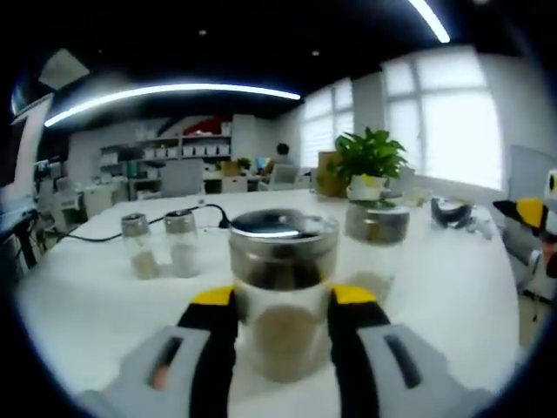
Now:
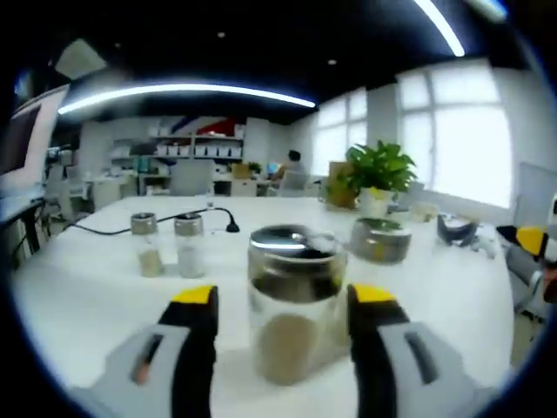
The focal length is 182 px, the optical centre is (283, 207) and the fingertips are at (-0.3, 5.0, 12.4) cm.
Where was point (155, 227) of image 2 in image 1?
[146, 228]
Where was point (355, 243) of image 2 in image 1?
[350, 224]
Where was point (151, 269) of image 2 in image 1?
[146, 271]
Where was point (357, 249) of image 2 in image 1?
[352, 230]
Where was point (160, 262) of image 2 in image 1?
[154, 264]
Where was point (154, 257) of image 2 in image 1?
[148, 259]
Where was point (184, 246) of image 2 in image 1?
[177, 244]
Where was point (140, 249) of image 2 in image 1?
[133, 252]
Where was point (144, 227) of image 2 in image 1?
[135, 229]
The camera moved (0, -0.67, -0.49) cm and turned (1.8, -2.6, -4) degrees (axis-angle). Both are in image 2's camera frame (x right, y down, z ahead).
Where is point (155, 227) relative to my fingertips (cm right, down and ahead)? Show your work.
In image 1: (146, 228)
Lens distortion: too large to triangulate
Depth by eye ≈ 21.1 cm
Right of the camera ≈ -18.2 cm
Down from the camera ≈ 2.9 cm
Offset = (right, down, depth) − fingertips = (-18.2, 2.9, 21.1) − (-0.3, 5.0, 12.4) = (-17.9, -2.1, 8.7) cm
Between the fingers? no
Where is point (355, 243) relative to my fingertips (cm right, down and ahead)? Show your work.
In image 1: (350, 224)
Lens distortion: small
Without the rotation = (350, 224) rotated by (-1.8, 2.6, 4) degrees = (358, 235)
Disparity in y = 235 − 243 = -8 px, too small to triangulate
Depth by eye ≈ 13.3 cm
Right of the camera ≈ 5.6 cm
Down from the camera ≈ 2.8 cm
Offset = (right, down, depth) − fingertips = (5.6, 2.8, 13.3) − (-0.3, 5.0, 12.4) = (5.9, -2.2, 0.9) cm
Between the fingers? no
